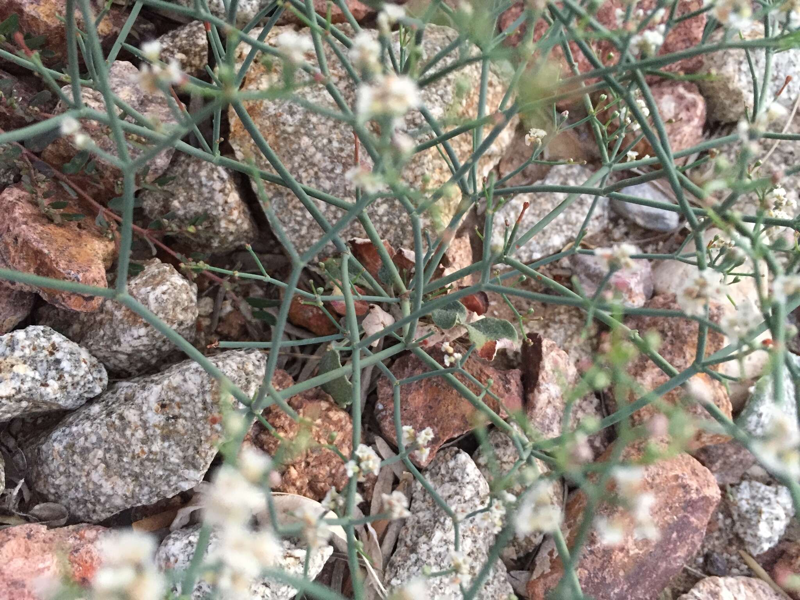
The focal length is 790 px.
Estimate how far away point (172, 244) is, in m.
0.271
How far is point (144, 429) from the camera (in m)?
0.233
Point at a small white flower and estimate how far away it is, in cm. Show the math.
Location: (387, 97)
Edge pixels: (356, 105), (418, 90)
Apparent span = √((418 - 356)² + (105 - 90)²) = 64 px
True span ≈ 1.2 cm
Distance from the camera = focal length · true span / apparent span = 790 · 1.2 / 64 = 14.8 cm
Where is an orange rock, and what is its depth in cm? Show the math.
Location: (442, 399)
Edge pixels: (375, 410), (521, 385)
Apparent span = √((521 - 375)² + (410 - 385)²) = 148 px
True span ≈ 4.9 cm
Distance from the camera = focal length · true span / apparent span = 790 · 4.9 / 148 = 26.2 cm
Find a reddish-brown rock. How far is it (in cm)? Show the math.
Location: (679, 359)
Edge pixels: (655, 297), (703, 445)
Apparent span = √((703 - 655)² + (445 - 297)²) = 156 px
True span ≈ 5.4 cm
Distance from the camera = focal length · true span / apparent span = 790 · 5.4 / 156 = 27.3 cm
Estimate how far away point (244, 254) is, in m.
0.284
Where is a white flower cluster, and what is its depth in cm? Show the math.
Location: (634, 502)
Edge pixels: (625, 465), (641, 538)
Apparent span = √((641 - 625)² + (538 - 465)²) = 75 px
True span ≈ 1.5 cm
Distance from the camera = focal length · true span / apparent span = 790 · 1.5 / 75 = 15.8 cm
